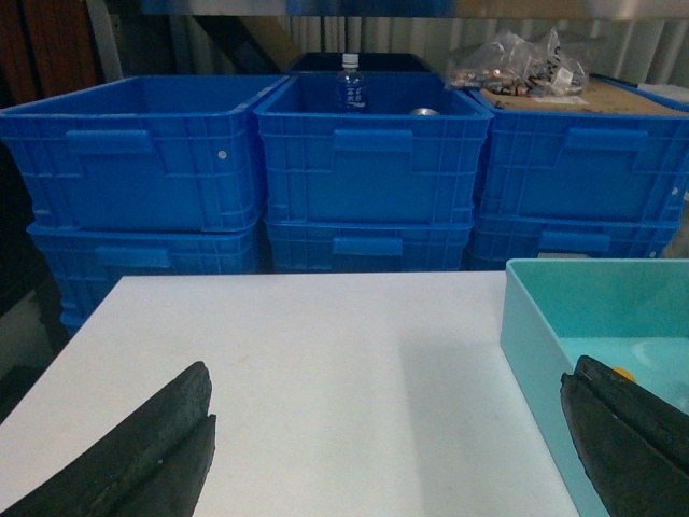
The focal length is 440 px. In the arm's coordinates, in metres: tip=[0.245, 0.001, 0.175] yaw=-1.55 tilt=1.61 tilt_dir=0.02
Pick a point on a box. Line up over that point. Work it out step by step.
Box: pixel (538, 323)
Where the gripper would land: below the picture
Error right in the picture ≈ 0.146 m
Error up in the picture ≈ 0.222 m
Picture right, in the arm's axes = (cos(yaw), sin(yaw)) = (cos(-1.55), sin(-1.55)) = (0.021, -1.000)
Picture up, in the arm's axes = (-sin(yaw), cos(yaw)) = (1.000, 0.021)
Move = error right × picture right + error up × picture up = 0.146 × (0.021, -1.000) + 0.222 × (1.000, 0.021) = (0.225, -0.141) m
New position = tip + move = (0.245, 0.001) + (0.225, -0.141) = (0.470, -0.140) m
Length of the move = √(0.225² + (-0.141)²) = 0.266 m
Lined up to begin with (within 0.02 m)? 0.266 ≥ 0.02, so no
